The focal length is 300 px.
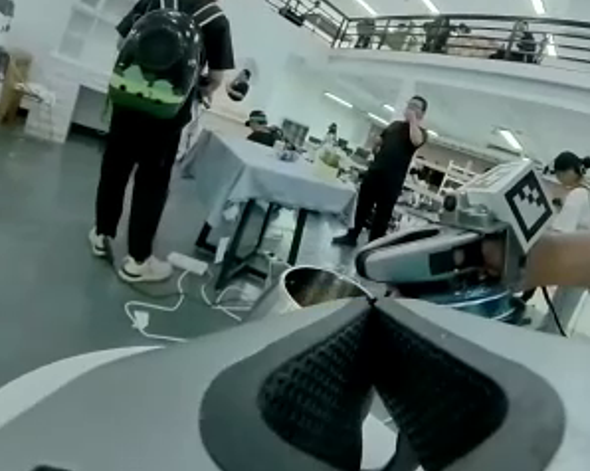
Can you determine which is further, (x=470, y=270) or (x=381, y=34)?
(x=381, y=34)

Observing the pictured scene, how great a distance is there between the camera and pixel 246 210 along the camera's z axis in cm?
171.7

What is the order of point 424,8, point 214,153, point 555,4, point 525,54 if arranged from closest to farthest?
point 214,153
point 525,54
point 555,4
point 424,8

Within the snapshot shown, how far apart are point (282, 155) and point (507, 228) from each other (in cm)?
167.0

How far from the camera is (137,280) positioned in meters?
1.672

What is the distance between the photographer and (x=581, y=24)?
2.352m

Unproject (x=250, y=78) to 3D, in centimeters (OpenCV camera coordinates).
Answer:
(-76.3, -231.4, 415.0)

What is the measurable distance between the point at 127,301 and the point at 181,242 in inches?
32.10

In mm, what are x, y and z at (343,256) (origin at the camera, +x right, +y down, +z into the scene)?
(509, 231, 3235)

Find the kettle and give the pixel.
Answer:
(319, 287)

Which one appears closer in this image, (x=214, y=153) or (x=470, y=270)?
(x=470, y=270)

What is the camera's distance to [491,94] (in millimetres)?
3618

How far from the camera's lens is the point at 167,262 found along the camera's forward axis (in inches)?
73.01

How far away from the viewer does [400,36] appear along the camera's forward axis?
5.374 metres

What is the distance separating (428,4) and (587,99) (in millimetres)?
6332

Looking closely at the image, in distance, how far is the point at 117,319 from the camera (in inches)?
54.35

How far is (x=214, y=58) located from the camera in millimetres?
1266

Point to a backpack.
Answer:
[157, 56]

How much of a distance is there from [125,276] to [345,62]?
249.79 inches
